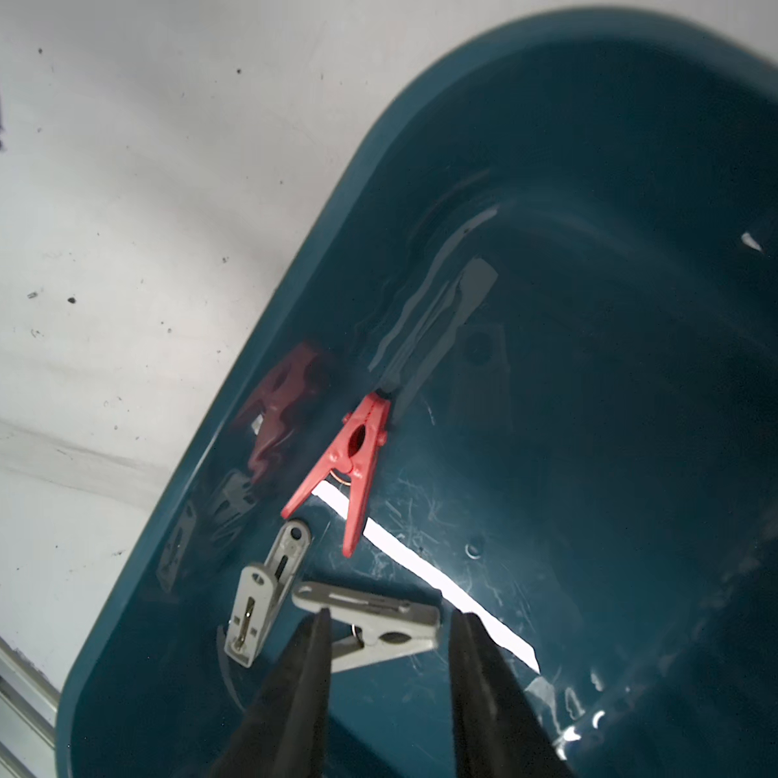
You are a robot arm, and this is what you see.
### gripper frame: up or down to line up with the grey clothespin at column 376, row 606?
down

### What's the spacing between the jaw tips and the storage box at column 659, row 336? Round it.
11 cm

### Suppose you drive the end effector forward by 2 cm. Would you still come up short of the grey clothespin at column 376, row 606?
yep

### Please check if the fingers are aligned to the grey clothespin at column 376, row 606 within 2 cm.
nope

